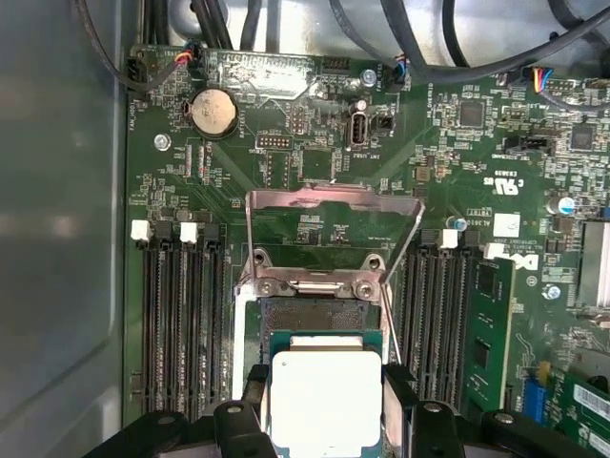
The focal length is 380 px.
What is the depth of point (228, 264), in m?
0.181
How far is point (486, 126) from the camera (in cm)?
18.5
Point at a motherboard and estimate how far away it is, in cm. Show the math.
Location: (502, 169)
Edge pixels: (128, 236), (582, 236)
Span in the image = 582 - 128 = 454 px
Actual span: about 22.0 cm
Depth = focal length * actual span / span in the image = 380 * 22.0 / 454 = 18.4 cm
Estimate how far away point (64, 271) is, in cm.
13.3
